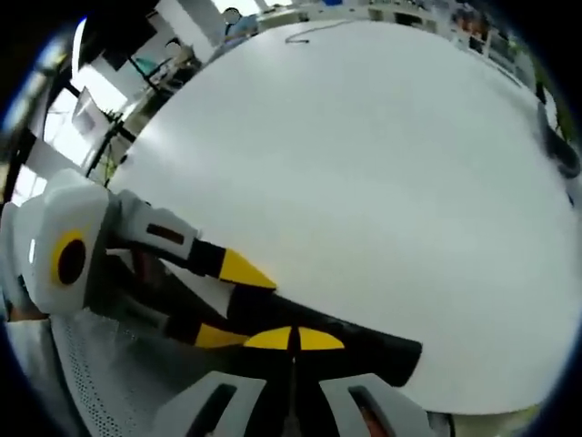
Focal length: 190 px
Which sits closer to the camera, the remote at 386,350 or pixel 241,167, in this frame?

Closer: the remote at 386,350

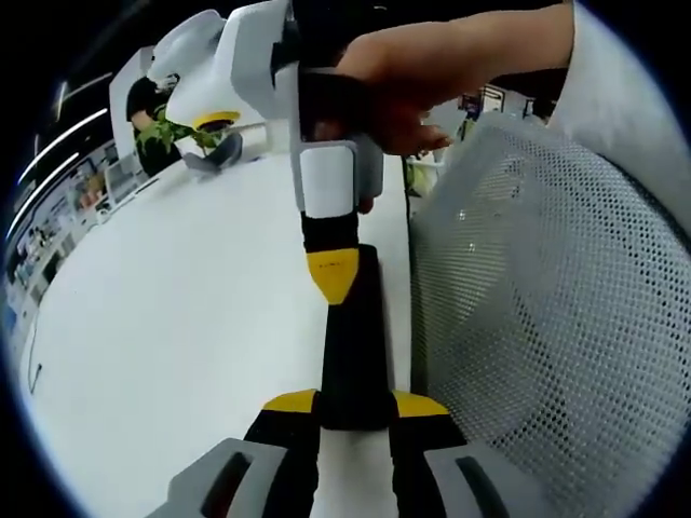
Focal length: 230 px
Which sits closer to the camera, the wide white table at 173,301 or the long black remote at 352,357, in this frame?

Closer: the long black remote

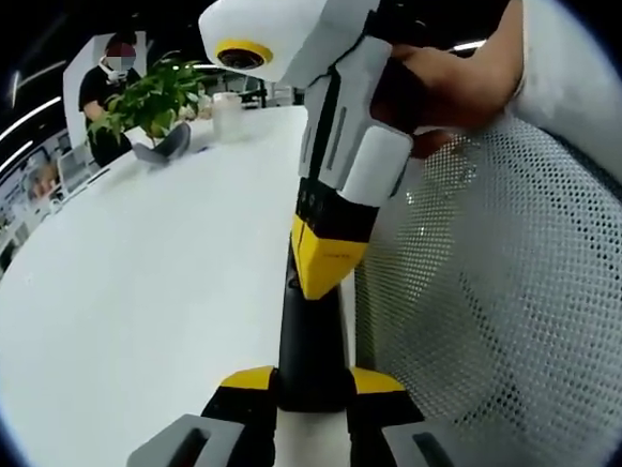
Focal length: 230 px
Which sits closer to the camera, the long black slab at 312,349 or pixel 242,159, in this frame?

Closer: the long black slab at 312,349

